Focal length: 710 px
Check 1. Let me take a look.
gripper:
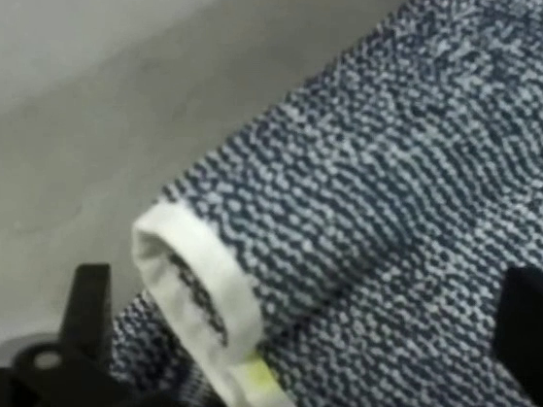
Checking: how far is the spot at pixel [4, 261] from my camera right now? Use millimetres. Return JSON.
{"result_mm": 185}
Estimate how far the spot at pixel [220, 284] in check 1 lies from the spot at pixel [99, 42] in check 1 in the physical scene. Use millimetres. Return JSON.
{"result_mm": 94}
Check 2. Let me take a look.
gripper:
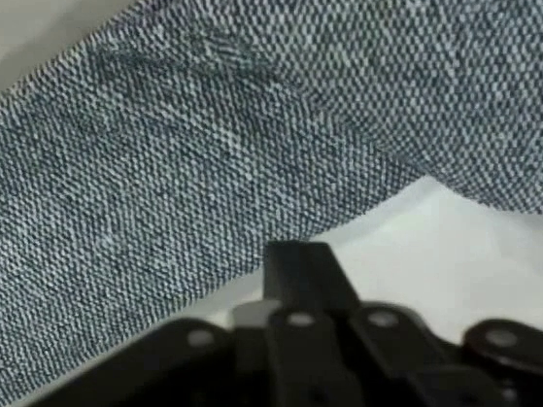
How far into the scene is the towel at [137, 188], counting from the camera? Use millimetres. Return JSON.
{"result_mm": 320}
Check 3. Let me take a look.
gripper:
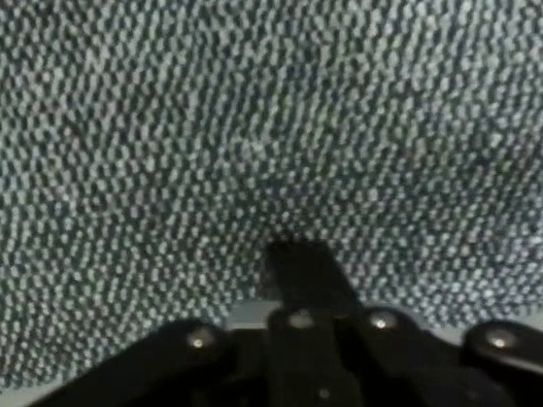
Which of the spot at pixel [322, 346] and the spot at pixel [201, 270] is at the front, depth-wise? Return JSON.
{"result": "spot at pixel [322, 346]"}
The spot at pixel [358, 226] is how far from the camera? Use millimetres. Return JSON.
{"result_mm": 172}
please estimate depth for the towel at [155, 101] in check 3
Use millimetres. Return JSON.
{"result_mm": 159}
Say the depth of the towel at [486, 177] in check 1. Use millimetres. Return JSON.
{"result_mm": 177}
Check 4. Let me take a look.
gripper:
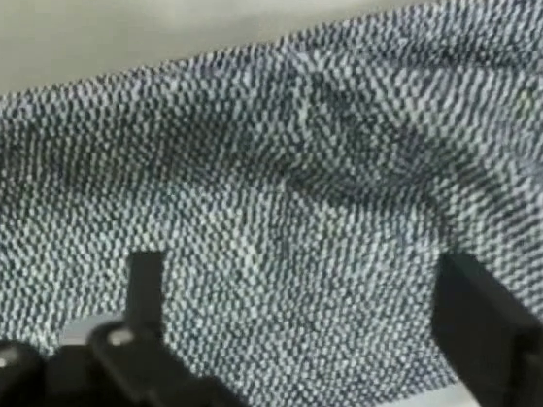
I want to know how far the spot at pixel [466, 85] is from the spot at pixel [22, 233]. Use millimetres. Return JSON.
{"result_mm": 166}
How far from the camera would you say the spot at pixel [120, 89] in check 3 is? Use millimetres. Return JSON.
{"result_mm": 158}
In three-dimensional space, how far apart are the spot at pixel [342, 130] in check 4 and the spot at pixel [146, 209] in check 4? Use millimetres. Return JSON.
{"result_mm": 75}
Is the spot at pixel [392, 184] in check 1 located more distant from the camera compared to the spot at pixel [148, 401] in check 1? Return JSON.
{"result": true}
